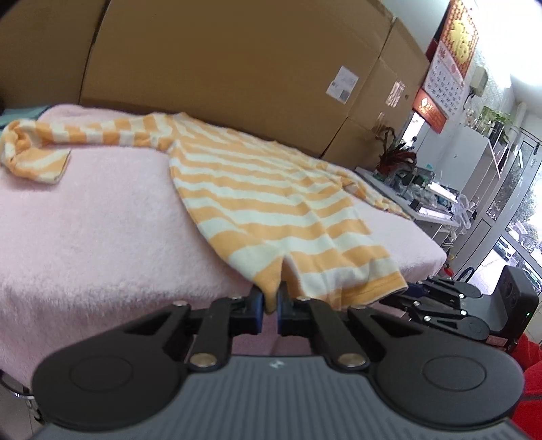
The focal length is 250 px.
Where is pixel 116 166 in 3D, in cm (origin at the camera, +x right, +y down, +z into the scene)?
(-19.0, -6.8, 24.8)

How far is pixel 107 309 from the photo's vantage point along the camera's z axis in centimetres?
13.0

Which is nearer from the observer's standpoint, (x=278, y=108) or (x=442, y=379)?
(x=442, y=379)

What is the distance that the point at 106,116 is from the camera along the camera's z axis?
0.35m

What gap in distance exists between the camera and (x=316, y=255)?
253 millimetres

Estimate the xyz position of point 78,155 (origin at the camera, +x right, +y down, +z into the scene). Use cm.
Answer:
(-24.5, -8.5, 23.0)

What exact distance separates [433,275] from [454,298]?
9.01 inches

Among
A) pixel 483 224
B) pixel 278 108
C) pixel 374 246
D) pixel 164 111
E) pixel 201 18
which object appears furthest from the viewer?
pixel 483 224

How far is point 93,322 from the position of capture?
0.13 metres

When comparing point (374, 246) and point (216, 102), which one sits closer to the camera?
point (374, 246)

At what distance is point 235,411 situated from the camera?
4.2cm

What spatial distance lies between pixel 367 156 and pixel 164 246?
0.80m

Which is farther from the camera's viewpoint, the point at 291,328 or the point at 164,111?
the point at 164,111

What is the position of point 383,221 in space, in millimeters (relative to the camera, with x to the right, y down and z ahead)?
(207, -5, 467)

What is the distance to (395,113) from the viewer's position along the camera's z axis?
758 mm

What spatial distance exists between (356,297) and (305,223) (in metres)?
0.11

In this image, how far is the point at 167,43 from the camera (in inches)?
14.40

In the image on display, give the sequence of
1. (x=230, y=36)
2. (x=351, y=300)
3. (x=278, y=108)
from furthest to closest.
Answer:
(x=278, y=108)
(x=230, y=36)
(x=351, y=300)

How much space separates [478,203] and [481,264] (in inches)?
31.03

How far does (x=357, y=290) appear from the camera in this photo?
24.7cm

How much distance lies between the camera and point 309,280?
214 mm

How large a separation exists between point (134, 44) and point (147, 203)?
1.251ft

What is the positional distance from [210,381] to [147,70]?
54.0 centimetres
